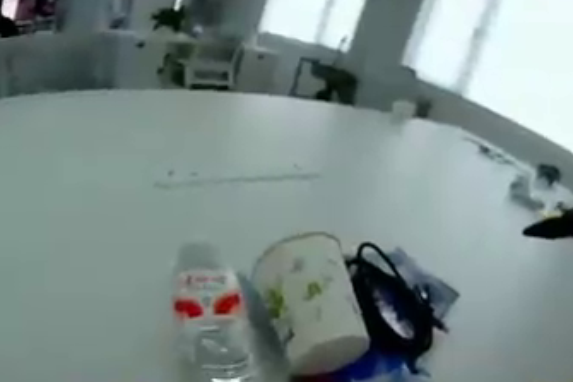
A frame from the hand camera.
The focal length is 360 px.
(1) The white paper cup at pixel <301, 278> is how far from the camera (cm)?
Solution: 23.1 cm
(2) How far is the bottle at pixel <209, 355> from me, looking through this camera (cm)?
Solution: 19.4 cm
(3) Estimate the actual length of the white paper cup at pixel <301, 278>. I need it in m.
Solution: 0.091 m
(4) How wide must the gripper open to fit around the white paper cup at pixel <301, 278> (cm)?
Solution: 5.5 cm
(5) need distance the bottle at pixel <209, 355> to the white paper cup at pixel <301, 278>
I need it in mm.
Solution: 76 mm
